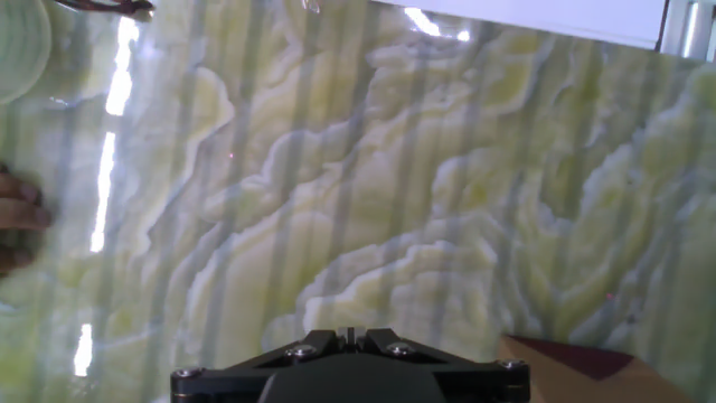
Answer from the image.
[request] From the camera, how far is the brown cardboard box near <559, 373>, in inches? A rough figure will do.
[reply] It's 12 in away.
